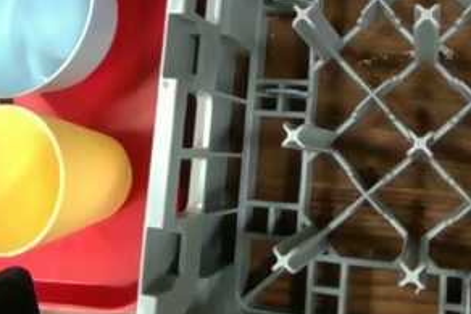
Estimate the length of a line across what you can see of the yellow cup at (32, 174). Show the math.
True size ≈ 7.6 cm
Endpoints: (4, 105), (59, 237)
Size in the image = √((59 - 4)² + (237 - 105)²) = 143 px
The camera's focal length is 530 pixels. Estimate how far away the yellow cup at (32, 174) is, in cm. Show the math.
Distance from the camera = focal length × true size / size in the image = 530 × 7.6 / 143 = 28.2 cm
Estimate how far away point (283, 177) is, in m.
0.311
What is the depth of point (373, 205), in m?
0.290
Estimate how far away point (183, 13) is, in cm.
24.1
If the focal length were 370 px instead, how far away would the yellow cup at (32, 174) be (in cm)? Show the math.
Distance from the camera = focal length × true size / size in the image = 370 × 7.6 / 143 = 19.7 cm
